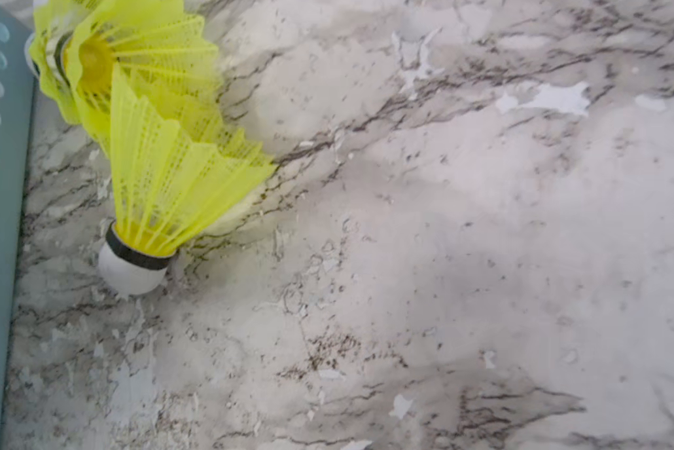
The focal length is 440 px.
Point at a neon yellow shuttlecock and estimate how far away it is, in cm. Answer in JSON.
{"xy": [139, 33], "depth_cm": 17.4}
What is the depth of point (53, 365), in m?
0.203
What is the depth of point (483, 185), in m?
0.166
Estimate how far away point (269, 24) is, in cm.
20.6
